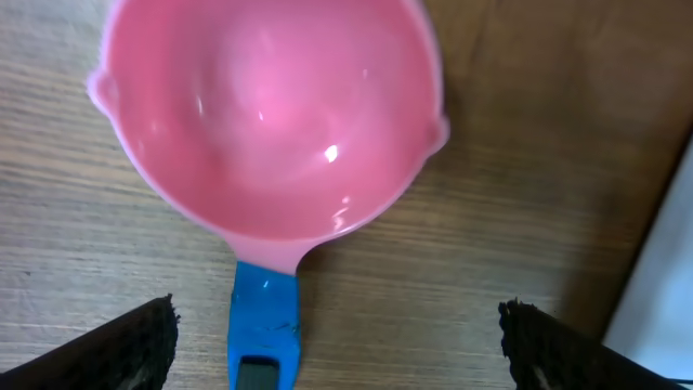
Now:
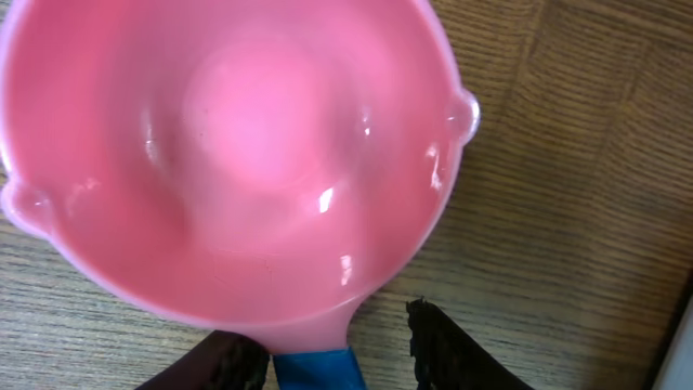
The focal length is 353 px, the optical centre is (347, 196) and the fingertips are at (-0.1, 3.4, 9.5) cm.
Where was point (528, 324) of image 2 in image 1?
[508, 244]
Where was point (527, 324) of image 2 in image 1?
[507, 244]
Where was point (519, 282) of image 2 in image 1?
[496, 208]
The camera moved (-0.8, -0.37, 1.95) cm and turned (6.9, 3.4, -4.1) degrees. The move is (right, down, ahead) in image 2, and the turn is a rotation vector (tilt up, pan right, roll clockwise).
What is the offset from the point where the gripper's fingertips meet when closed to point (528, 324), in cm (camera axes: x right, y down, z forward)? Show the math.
Match in image 1: (508, 244)
Lens distortion: small
Without the rotation = (508, 244) rotated by (-6.9, -3.4, 4.1) degrees = (482, 297)
Shift in x = 482 − 528 = -46 px
Pixels from centre = 482 − 347 = 135 px
Depth = (focal length × move right − pixels from centre × move ahead) ÷ shift = (353 × (-0.8) − 135 × 1.95) ÷ (-46) = (-282.4 − 263.25) ÷ (-46) = -545.65 ÷ (-46) = 11.9 cm
Right of the camera = (x − centre x) × depth ÷ focal length = (528 − 347) × 11.9 ÷ 353 = 6.1 cm
Down from the camera = (y − centre y) × depth ÷ focal length = (324 − 196) × 11.9 ÷ 353 = 4.3 cm
Offset = (right, down, depth) − fingertips = (6.1, 4.3, 11.9) − (-0.1, 3.4, 9.5) = (6.2, 0.9, 2.4) cm
Between the fingers? no
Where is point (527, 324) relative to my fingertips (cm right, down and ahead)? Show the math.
Match in image 1: (507, 244)
Lens distortion: small
Without the rotation = (507, 244) rotated by (-6.9, -3.4, 4.1) degrees = (481, 297)
Shift in x = 481 − 527 = -46 px
Pixels from centre = 481 − 347 = 134 px
Depth = (focal length × move right − pixels from centre × move ahead) ÷ shift = (353 × (-0.8) − 134 × 1.95) ÷ (-46) = (-282.4 − 261.3) ÷ (-46) = -543.7 ÷ (-46) = 11.8 cm
Right of the camera = (x − centre x) × depth ÷ focal length = (527 − 347) × 11.8 ÷ 353 = 6.0 cm
Down from the camera = (y − centre y) × depth ÷ focal length = (324 − 196) × 11.8 ÷ 353 = 4.3 cm
Offset = (right, down, depth) − fingertips = (6.0, 4.3, 11.8) − (-0.1, 3.4, 9.5) = (6.1, 0.9, 2.3) cm
Between the fingers? no
